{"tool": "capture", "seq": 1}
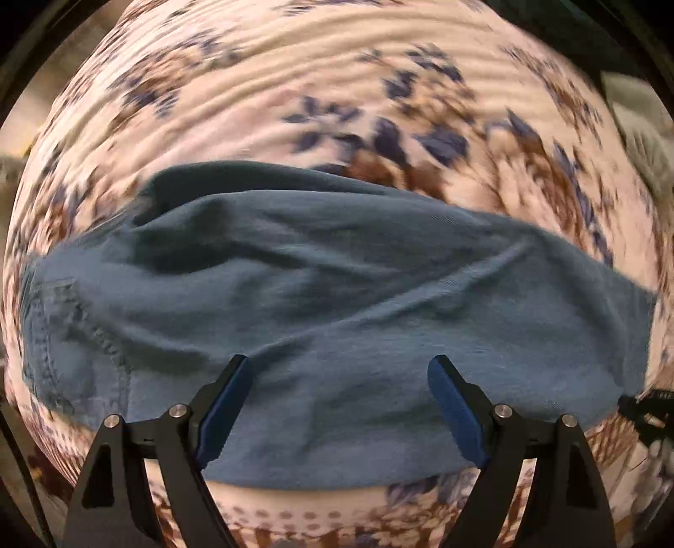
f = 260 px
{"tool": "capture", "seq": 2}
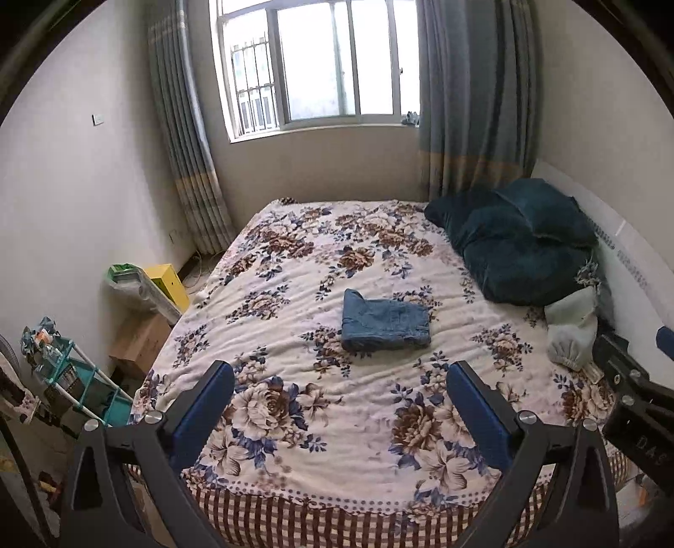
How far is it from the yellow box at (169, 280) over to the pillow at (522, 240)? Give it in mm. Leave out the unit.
1969
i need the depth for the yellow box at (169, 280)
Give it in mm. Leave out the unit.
1460
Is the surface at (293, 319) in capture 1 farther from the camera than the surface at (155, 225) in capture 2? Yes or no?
no
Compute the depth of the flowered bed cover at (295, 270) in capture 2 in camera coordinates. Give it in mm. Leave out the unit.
1098
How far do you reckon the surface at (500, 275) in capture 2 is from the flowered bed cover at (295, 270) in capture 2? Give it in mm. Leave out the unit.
830
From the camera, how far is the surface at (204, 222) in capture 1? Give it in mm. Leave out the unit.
148
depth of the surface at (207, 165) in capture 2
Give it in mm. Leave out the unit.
1621
